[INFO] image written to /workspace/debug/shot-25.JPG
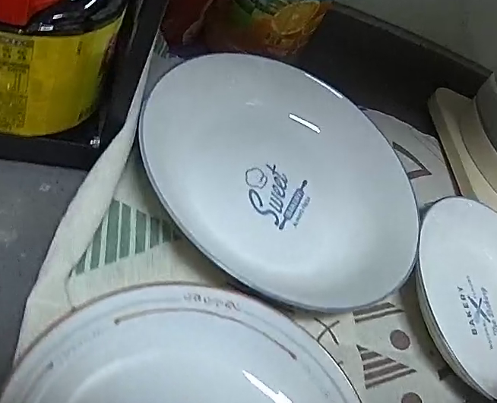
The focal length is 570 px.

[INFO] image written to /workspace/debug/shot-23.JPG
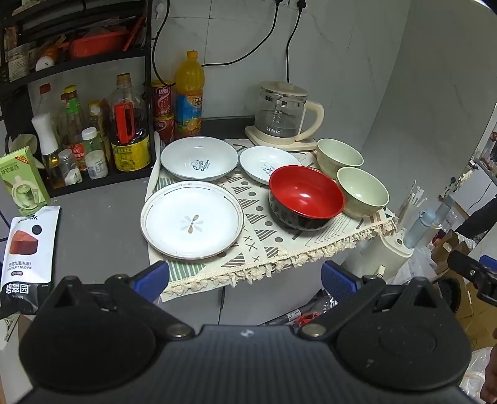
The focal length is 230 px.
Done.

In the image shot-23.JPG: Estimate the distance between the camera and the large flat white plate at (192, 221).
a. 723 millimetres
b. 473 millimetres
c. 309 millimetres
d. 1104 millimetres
b. 473 millimetres
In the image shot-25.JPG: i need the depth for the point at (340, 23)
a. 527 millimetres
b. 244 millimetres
a. 527 millimetres
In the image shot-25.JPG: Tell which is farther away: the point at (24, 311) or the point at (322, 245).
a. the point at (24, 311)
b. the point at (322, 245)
b. the point at (322, 245)
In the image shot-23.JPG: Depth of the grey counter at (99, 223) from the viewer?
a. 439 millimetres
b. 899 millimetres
a. 439 millimetres
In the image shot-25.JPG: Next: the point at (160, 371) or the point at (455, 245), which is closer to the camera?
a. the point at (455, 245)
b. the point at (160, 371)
b. the point at (160, 371)
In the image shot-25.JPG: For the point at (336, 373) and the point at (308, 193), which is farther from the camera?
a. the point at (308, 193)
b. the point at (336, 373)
a. the point at (308, 193)
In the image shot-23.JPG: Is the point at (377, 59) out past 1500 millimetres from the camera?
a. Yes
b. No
b. No
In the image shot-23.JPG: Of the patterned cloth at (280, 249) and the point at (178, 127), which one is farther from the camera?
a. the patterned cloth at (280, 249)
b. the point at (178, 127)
b. the point at (178, 127)
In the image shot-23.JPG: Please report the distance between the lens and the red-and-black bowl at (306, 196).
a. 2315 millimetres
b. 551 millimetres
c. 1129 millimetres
b. 551 millimetres
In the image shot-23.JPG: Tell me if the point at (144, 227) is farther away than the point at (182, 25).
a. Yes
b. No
b. No
